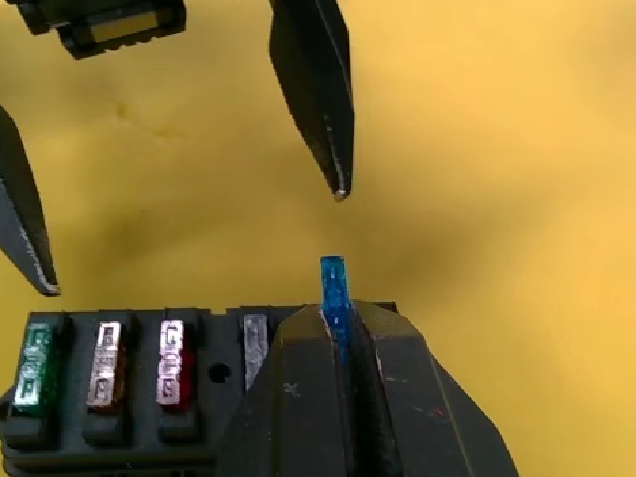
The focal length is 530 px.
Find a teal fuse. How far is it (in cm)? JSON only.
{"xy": [37, 376], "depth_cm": 11.6}
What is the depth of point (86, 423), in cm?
11.4
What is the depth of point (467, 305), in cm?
16.8
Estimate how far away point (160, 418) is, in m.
0.116
